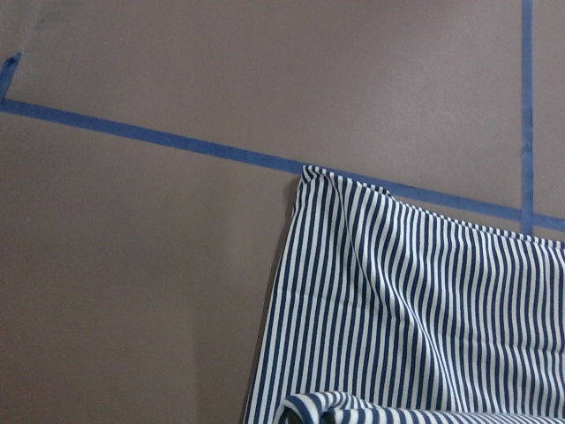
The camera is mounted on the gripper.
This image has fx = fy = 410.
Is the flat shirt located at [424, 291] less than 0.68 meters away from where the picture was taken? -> yep
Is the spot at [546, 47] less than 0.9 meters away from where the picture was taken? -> yep
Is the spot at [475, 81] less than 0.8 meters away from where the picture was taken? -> yep
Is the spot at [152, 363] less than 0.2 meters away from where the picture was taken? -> nope
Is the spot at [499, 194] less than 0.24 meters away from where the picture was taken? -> nope
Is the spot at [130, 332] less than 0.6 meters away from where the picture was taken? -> yep
